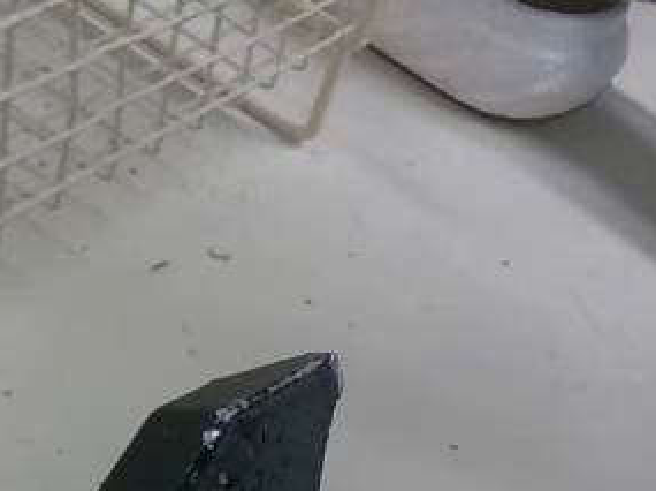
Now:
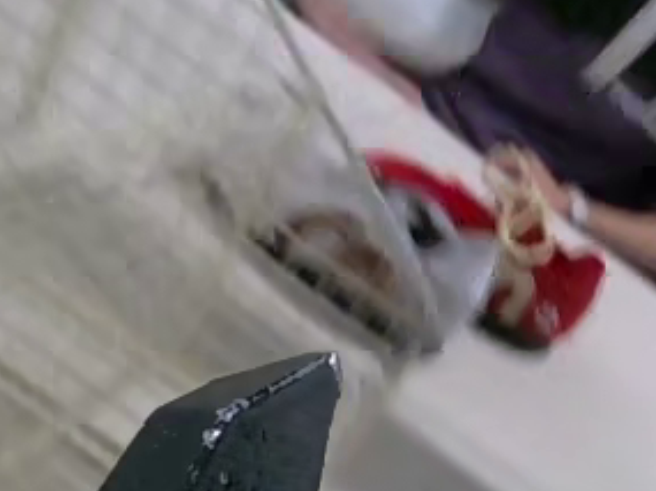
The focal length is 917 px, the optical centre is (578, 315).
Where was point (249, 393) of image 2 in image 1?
on the gripper
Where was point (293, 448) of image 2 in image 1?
on the gripper
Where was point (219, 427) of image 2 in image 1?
on the gripper
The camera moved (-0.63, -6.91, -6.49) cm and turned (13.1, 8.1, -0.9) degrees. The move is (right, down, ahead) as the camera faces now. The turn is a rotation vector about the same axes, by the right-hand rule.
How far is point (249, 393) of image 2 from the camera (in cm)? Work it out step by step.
Match in image 1: it moves with the camera, so can't triangulate
Depth by eye: about 7.9 cm
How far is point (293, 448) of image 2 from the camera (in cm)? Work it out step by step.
Match in image 1: it moves with the camera, so can't triangulate
Depth by eye: about 8.7 cm
